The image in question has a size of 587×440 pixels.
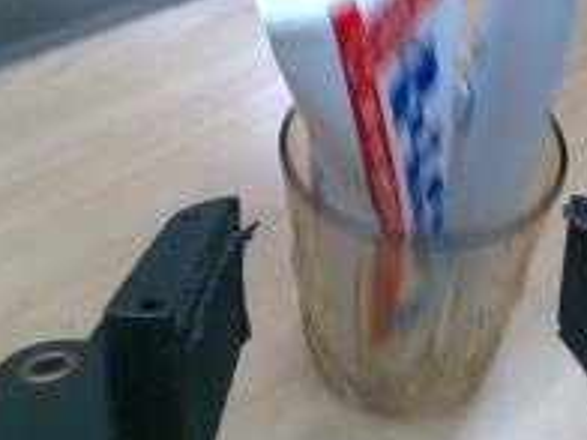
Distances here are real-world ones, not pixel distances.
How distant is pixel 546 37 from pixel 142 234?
19.6 centimetres

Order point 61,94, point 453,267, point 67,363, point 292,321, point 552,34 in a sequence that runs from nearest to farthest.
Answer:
point 67,363, point 552,34, point 453,267, point 292,321, point 61,94

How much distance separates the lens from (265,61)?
0.370m

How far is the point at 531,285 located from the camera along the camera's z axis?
0.848 ft

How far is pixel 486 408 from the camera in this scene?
22.6cm

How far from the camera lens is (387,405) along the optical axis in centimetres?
22.1

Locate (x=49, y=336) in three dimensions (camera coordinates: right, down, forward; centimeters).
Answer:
(-9.3, 4.5, 25.5)

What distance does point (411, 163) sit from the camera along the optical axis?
0.156 metres

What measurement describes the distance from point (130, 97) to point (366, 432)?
22.0 cm

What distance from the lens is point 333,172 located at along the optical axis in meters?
0.155

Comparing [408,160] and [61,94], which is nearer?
[408,160]

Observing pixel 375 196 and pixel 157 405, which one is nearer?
pixel 157 405

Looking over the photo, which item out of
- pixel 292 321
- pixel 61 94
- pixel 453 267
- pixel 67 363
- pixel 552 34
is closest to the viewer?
pixel 67 363

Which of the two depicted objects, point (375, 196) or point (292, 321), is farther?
point (292, 321)

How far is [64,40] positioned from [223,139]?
1196mm

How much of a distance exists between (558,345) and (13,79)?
1.016ft

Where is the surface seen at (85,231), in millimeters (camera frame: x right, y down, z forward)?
(-90, 5, 289)

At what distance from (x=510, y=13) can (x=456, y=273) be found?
6.6 centimetres

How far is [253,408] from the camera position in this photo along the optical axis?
0.760 feet

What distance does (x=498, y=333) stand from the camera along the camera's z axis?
0.209 meters

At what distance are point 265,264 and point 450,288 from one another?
11.5 centimetres

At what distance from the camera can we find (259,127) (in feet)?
1.088

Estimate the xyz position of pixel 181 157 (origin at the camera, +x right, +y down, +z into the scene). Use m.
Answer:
(-0.054, -0.031, 0.319)
